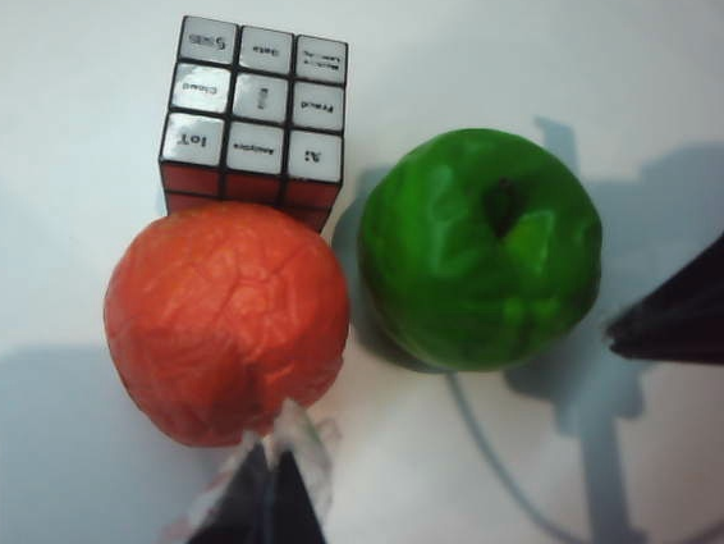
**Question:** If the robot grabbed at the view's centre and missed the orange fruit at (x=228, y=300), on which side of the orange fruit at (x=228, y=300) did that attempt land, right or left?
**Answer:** right

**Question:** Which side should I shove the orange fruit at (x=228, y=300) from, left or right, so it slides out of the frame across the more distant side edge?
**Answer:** left

